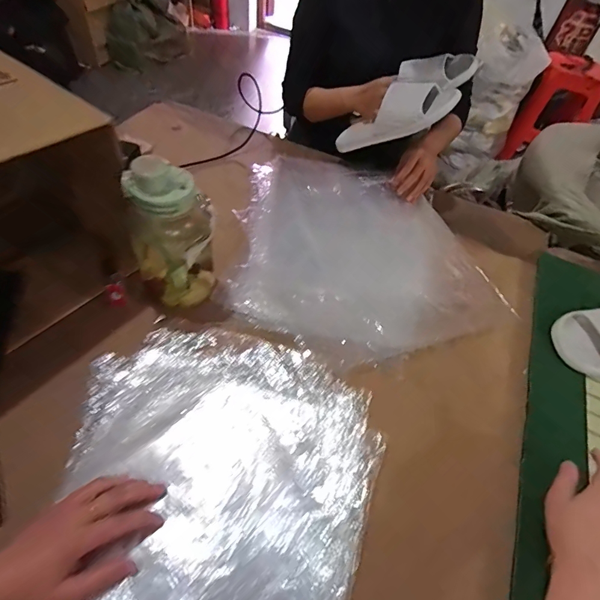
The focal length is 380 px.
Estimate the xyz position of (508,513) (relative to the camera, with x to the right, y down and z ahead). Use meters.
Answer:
(0.246, 0.251, 0.446)

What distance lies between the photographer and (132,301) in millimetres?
557

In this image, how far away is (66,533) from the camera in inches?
13.85

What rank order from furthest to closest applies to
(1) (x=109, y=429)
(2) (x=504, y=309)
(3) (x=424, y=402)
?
(2) (x=504, y=309), (3) (x=424, y=402), (1) (x=109, y=429)

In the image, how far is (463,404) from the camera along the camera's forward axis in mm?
537

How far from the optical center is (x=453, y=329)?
2.015 feet

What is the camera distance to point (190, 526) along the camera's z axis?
15.99 inches

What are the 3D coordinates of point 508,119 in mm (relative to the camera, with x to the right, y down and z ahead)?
(1129, -979, 2052)

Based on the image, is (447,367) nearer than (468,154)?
Yes

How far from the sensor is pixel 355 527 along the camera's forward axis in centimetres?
41.2

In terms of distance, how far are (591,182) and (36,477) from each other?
100.39 inches

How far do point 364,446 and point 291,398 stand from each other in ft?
0.358

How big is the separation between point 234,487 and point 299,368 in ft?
0.549

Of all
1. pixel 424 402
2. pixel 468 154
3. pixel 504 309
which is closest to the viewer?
pixel 424 402

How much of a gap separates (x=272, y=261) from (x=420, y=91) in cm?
42.4

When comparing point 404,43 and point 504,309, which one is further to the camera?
point 404,43

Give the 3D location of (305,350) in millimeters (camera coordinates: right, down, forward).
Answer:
(7, 71, 533)

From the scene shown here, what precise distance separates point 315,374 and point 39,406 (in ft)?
1.179

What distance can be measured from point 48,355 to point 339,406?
39.6cm

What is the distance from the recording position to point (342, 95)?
85.0cm

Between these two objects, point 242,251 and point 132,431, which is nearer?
point 132,431

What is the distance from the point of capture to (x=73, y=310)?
1.795 feet

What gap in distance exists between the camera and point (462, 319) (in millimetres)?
628
